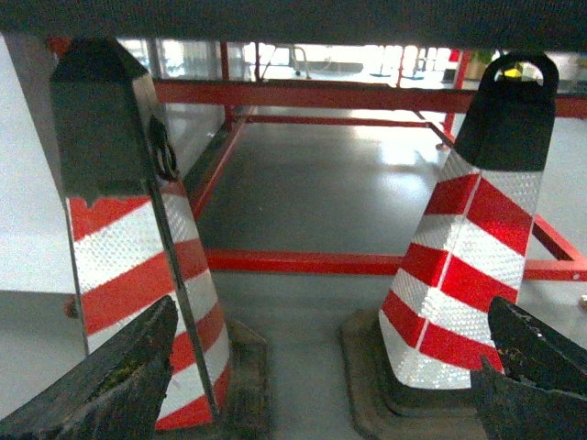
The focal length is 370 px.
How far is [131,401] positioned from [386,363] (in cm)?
73.4

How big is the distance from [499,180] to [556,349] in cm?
50.5

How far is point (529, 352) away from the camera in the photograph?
8.1cm

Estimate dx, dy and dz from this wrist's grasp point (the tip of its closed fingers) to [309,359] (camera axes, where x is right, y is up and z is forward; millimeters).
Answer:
(9, -277, 746)

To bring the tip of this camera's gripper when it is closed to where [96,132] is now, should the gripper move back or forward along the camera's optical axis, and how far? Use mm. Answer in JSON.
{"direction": "forward", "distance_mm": 298}

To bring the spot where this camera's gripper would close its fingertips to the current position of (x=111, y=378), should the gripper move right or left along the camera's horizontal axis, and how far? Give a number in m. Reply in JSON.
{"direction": "left", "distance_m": 0.046}

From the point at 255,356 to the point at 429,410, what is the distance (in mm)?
358

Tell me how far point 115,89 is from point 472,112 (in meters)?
0.476

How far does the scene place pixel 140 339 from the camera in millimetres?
83

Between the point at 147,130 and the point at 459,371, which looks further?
the point at 459,371

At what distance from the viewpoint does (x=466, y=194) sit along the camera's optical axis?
1.758 feet

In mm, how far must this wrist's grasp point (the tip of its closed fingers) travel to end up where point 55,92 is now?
419

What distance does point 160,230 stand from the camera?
0.451 meters

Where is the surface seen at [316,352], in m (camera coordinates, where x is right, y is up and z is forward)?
(0.035, -0.289, 0.864)

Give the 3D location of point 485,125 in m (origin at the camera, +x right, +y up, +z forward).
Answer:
(0.253, 0.144, 0.508)

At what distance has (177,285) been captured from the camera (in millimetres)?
484

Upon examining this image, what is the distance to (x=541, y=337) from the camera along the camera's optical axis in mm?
80

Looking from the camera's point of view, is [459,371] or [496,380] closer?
[496,380]

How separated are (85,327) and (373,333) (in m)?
0.588

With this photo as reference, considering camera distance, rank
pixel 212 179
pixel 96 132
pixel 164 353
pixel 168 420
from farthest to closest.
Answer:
pixel 212 179 → pixel 168 420 → pixel 96 132 → pixel 164 353

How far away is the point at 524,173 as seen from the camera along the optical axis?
0.516m

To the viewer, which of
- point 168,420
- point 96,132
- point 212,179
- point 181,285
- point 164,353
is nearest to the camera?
point 164,353

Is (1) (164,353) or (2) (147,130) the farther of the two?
(2) (147,130)

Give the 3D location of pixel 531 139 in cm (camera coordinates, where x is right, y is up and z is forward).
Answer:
(31.0, 12.1, 49.8)

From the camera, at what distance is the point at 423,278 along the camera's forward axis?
62.8 cm

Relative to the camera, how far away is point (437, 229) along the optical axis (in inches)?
23.68

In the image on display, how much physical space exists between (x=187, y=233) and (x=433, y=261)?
1.264 feet
